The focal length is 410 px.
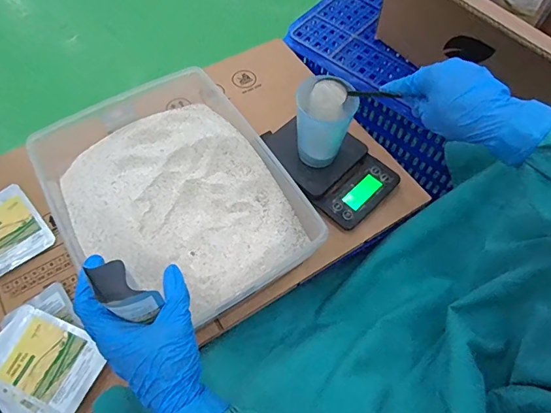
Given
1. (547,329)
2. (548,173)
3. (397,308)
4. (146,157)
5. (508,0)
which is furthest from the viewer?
(508,0)

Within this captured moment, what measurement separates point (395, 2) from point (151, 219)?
56.8 cm

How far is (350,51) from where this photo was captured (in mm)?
804

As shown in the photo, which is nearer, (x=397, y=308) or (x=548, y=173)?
(x=548, y=173)

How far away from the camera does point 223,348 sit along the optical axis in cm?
50.1

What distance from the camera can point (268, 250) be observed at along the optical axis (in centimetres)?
53.8

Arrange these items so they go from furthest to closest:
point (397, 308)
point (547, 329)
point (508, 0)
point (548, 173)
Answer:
point (508, 0)
point (397, 308)
point (547, 329)
point (548, 173)

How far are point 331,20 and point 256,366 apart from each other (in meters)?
0.709

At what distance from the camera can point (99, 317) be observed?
343 mm

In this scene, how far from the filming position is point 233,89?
2.371 feet

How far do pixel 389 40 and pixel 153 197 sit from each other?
54.8cm

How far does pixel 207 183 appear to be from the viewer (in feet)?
1.977

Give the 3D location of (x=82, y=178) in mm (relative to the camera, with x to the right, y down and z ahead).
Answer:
(-285, -41, 603)

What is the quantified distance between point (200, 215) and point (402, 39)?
51.4 cm

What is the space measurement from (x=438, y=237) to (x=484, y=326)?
0.148 meters

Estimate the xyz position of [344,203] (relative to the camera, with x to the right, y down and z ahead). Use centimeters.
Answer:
(10.0, -0.4, 59.2)

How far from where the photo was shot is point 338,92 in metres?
0.526

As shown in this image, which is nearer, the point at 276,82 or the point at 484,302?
the point at 484,302

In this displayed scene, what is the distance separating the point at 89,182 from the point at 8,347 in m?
0.234

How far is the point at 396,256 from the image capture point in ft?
1.945

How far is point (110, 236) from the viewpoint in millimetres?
525

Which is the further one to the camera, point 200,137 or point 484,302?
point 200,137

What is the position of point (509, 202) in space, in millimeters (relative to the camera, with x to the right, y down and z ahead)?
(296, -5, 515)
